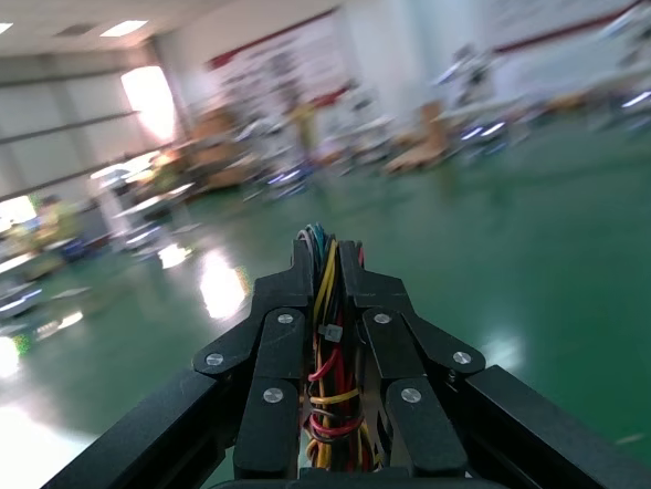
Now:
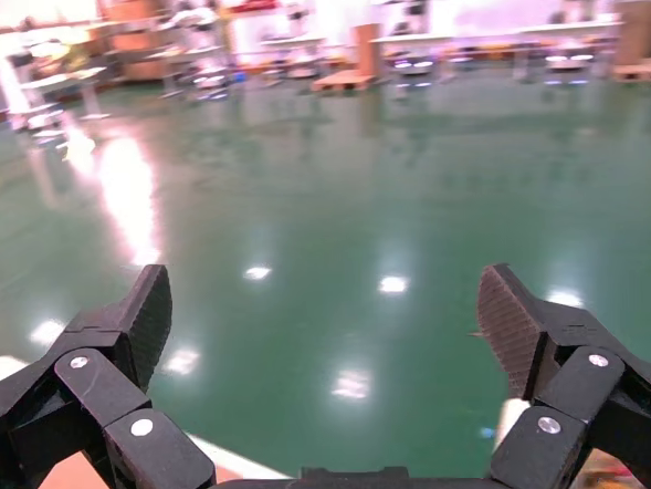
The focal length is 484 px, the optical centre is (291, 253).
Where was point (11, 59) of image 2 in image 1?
[113, 190]
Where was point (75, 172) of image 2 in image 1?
[173, 280]
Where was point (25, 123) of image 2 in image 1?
[129, 243]
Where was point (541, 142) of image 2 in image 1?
[641, 193]
